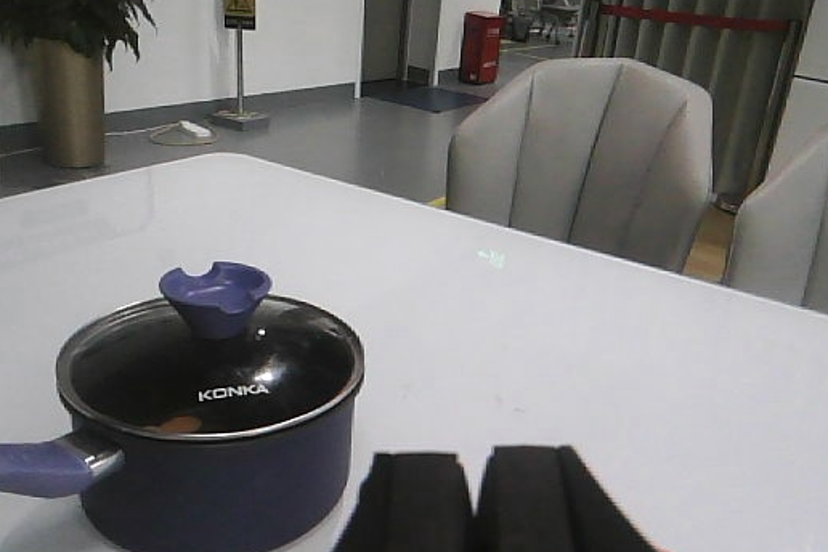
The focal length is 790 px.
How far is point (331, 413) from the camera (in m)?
0.428
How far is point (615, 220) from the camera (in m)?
1.428
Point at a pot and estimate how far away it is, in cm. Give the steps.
Location: (209, 393)
Endpoints: (124, 548), (199, 276)
Apparent size = √((199 − 124)² + (548 − 276)²) = 282 px
Physical size ≈ 15.3 cm
Distance = focal length × physical size ÷ apparent size = 790 × 15.3 ÷ 282 = 42.9 cm
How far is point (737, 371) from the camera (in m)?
0.724
